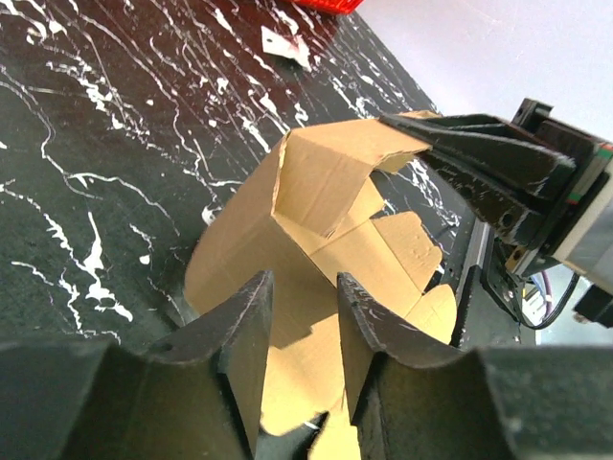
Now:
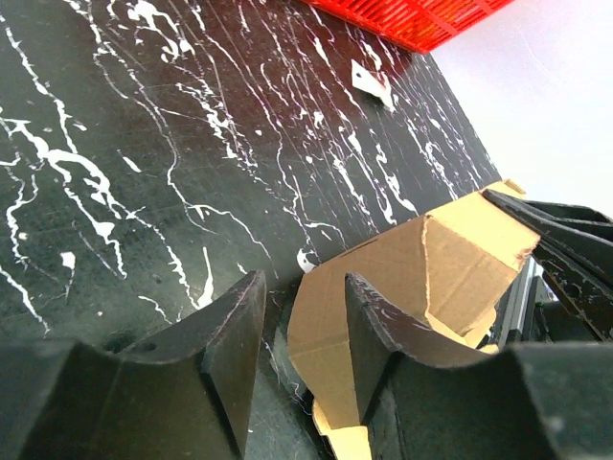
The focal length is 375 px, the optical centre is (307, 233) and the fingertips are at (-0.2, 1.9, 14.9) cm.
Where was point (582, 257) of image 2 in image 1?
[470, 156]
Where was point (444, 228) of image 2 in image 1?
[304, 141]
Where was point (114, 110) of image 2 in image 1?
out of view
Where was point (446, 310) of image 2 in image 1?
[311, 216]
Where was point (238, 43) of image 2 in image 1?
[121, 20]
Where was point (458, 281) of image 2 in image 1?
[319, 187]
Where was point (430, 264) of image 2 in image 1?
[294, 177]
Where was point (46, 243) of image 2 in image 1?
out of view
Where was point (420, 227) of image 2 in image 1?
[281, 144]
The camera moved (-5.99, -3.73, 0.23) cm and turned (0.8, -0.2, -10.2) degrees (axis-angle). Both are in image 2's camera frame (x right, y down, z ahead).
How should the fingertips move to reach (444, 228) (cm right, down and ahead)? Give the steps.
Same point in image 1: (304, 141)
Lens distortion: small
Without the rotation = (304, 141) rotated by (-0.8, 0.2, 10.2) degrees = (321, 148)
Shift in x = 321 − 444 = -123 px
Pixels from centre = 321 − 307 = 14 px
Depth = (focal length × move right − pixels from centre × move ahead) / shift = (375 × (-5.99) − 14 × 0.23) / (-123) = (-2246.25 − 3.22) / (-123) = -2249.47 / (-123) = 18.3 cm
Right of the camera = (x − centre x) × depth / focal length = (444 − 307) × 18.3 / 375 = 6.7 cm
Down from the camera = (y − centre y) × depth / focal length = (228 − 233) × 18.3 / 375 = -0.2 cm
Offset = (right, down, depth) − fingertips = (6.7, -0.2, 18.3) − (-0.2, 1.9, 14.9) = (6.9, -2.1, 3.4) cm
Between the fingers? no
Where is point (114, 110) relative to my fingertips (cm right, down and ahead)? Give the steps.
Same point in image 1: out of view, so can't triangulate
Estimated depth ≈ 19.6 cm
Right of the camera = (x − centre x) × depth / focal length = (114 − 307) × 19.6 / 375 = -10.1 cm
Down from the camera = (y − centre y) × depth / focal length = (110 − 233) × 19.6 / 375 = -6.4 cm
Offset = (right, down, depth) − fingertips = (-10.1, -6.4, 19.6) − (-0.2, 1.9, 14.9) = (-9.9, -8.3, 4.7) cm
Between the fingers? no
